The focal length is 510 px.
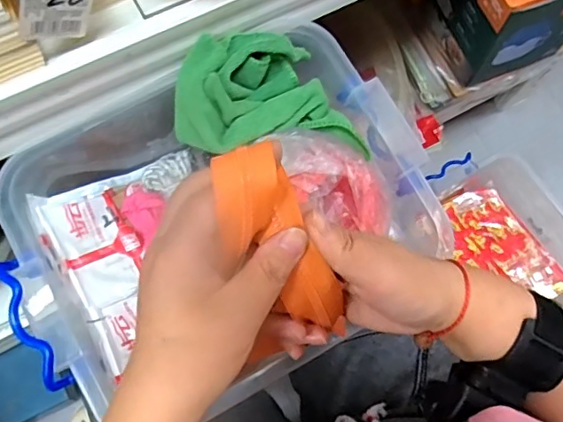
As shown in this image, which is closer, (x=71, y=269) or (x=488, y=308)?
(x=488, y=308)

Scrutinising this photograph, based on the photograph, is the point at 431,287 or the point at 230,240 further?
the point at 431,287

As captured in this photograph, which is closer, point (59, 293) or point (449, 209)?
point (59, 293)

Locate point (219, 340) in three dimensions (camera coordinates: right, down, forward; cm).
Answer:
(-2.9, 6.1, 23.7)

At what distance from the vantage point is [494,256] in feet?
2.98

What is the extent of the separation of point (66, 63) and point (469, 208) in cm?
78.4

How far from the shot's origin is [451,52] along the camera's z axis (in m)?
0.73

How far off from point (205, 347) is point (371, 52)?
0.60 meters

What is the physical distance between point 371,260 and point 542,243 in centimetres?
78.0

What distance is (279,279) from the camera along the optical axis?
252 mm

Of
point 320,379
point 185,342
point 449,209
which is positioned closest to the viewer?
point 185,342

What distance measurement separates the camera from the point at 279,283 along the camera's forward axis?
25.2 centimetres

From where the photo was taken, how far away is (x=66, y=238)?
0.42m

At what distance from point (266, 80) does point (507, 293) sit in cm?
24.0

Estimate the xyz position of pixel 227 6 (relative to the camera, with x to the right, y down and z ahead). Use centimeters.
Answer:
(-4.2, -15.7, 38.9)

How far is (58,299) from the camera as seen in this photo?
1.241ft

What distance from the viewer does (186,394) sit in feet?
0.78

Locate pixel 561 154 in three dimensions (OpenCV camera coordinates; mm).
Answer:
(568, -114, 1037)

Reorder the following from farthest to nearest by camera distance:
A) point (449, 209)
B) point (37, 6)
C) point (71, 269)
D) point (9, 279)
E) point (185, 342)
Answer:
point (449, 209), point (71, 269), point (9, 279), point (37, 6), point (185, 342)

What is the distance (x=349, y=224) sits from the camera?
0.41m

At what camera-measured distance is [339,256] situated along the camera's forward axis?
262 mm

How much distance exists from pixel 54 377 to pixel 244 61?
0.893 feet

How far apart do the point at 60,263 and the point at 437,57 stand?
594mm
